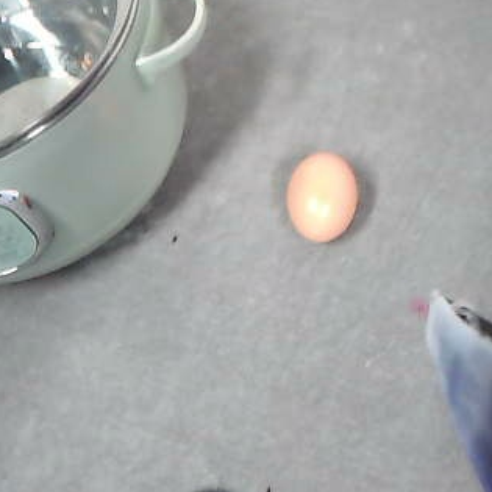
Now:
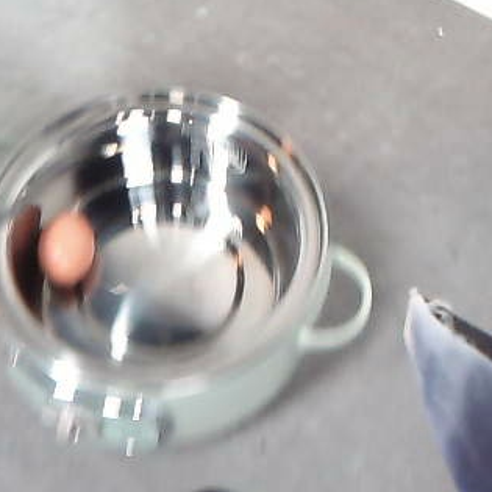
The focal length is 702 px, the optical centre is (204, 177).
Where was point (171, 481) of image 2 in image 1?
[87, 308]
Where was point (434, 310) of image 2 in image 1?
on the gripper
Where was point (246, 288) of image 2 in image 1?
hidden
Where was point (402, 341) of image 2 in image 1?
[288, 87]
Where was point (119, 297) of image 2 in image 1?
out of view
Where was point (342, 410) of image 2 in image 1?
[246, 171]
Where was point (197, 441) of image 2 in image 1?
[104, 260]
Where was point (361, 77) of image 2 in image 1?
out of view
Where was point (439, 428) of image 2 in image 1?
on the gripper
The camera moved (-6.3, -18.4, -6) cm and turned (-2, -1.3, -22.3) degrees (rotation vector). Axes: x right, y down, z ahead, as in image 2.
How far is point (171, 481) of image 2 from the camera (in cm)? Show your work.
Match in image 1: (87, 308)
Lens distortion: small
With the camera's turn undone = (87, 308) rotated by (2, 1.3, 22.3) degrees = (68, 232)
Parallax in y = 232 − 481 = -249 px
Pixels from centre = 232 − 177 = 55 px
Depth = (focal length × move down − pixels from centre × move ahead) ÷ parallax = (702 × (-18.4) − 55 × (-6)) ÷ (-249) = (-12916.8 − (-330)) ÷ (-249) = -12586.8 ÷ (-249) = 50.5 cm
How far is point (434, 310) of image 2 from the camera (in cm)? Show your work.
Match in image 1: it moves with the camera, so can't triangulate
Estimated depth ≈ 12.7 cm
